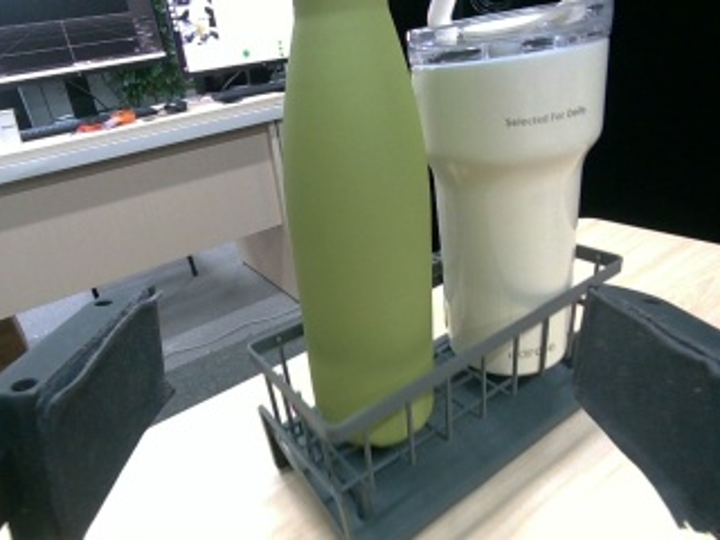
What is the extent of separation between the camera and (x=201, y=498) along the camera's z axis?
0.311m

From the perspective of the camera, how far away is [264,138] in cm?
156.5

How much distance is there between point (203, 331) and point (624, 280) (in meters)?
1.543

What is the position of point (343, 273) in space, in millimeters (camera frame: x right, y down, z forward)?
(-8, 1, 213)

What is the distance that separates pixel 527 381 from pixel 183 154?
4.348 feet

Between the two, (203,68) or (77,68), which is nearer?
(77,68)

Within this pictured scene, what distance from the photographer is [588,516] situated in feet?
0.912

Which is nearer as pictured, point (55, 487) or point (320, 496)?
point (55, 487)

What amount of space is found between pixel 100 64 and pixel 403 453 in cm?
174.4

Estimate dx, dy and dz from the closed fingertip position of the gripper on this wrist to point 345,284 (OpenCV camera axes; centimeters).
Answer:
(-0.9, -0.1, 10.1)

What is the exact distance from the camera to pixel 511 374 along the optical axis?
12.09 inches

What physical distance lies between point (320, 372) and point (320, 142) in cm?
11.4

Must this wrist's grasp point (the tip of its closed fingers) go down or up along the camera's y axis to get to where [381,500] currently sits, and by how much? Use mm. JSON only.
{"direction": "down", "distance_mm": 122}

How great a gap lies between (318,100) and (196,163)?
1.385 meters

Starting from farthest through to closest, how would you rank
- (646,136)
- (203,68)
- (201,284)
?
(201,284), (203,68), (646,136)

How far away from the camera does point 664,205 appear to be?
3.844ft

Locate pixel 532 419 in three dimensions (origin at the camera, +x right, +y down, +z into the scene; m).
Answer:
(0.112, 0.098, 0.325)

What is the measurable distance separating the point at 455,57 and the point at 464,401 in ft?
0.696

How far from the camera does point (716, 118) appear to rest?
1045 mm

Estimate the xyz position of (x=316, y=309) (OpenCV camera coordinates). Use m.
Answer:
(-0.021, 0.018, 0.228)

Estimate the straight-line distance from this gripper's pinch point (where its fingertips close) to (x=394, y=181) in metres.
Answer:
0.100

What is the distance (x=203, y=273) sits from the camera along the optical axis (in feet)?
7.359

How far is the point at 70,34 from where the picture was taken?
1490mm

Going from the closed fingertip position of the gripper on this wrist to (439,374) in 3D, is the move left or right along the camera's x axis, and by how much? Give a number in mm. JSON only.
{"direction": "right", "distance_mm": 37}

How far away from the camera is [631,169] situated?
122.8cm

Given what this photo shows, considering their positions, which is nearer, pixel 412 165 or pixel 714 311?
pixel 412 165

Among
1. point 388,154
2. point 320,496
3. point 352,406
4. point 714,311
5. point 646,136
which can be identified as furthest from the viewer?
point 646,136
